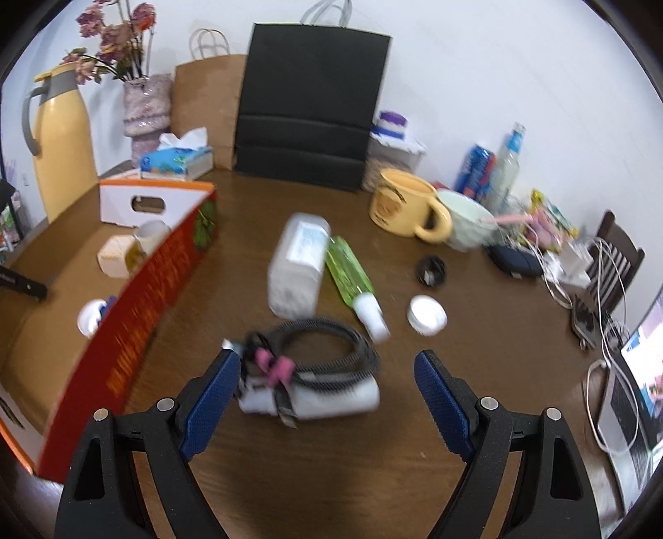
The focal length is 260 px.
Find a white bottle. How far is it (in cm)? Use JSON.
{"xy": [295, 272], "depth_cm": 18.8}
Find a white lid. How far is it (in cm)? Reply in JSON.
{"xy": [427, 315], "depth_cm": 24.1}
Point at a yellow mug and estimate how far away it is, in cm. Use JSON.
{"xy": [404, 199], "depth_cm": 33.7}
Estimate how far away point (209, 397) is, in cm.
7.7
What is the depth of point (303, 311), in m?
0.215
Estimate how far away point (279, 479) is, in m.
0.129
